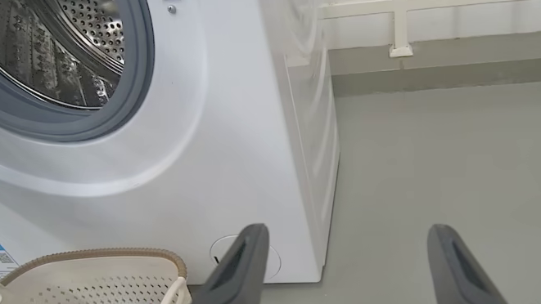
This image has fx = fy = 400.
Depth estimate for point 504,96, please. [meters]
0.961 m.

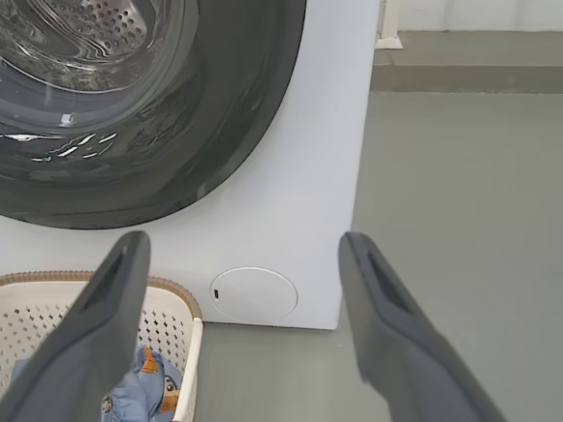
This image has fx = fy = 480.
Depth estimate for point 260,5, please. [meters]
0.317 m.

